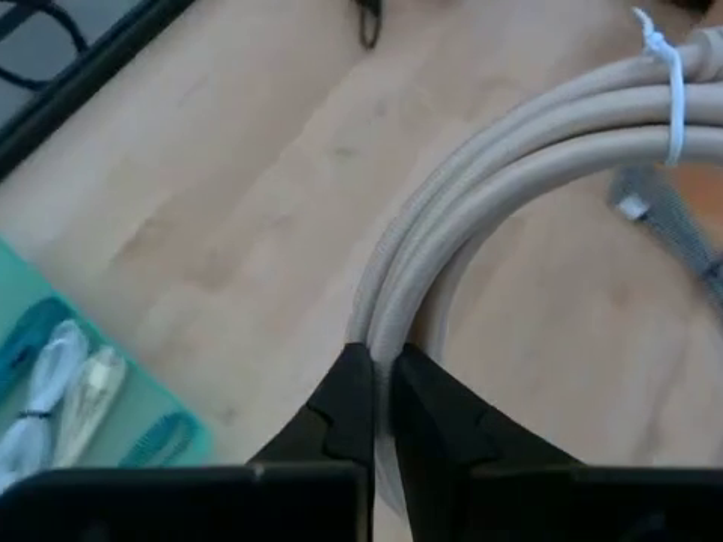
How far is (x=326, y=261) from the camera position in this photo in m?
0.36

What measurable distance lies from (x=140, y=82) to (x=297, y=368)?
27.9 centimetres

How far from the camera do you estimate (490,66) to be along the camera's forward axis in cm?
43.9

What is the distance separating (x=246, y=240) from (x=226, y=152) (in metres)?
0.08

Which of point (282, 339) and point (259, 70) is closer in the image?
point (282, 339)

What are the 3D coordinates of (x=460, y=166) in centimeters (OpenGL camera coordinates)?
(2.0, 2.1, -10.0)

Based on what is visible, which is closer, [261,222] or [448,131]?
[261,222]

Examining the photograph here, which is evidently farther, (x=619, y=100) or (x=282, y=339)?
(x=282, y=339)

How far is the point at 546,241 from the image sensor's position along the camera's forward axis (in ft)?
1.26

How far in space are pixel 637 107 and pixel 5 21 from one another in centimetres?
197.4

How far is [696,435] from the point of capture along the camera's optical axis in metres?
0.34

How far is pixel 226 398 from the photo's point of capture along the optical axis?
0.32 metres

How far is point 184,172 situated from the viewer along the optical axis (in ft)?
1.24

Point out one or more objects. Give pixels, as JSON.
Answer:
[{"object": "white tie", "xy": [672, 94]}]

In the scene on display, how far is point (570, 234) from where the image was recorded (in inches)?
15.29

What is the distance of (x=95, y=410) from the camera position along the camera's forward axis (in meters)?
0.30

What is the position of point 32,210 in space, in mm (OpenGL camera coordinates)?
(-252, 47, -356)

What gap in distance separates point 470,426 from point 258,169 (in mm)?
346
